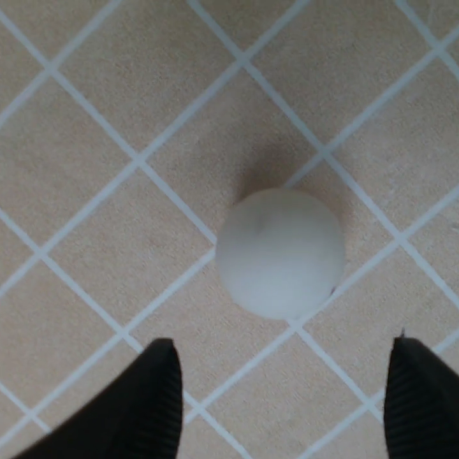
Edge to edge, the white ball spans 37 mm.
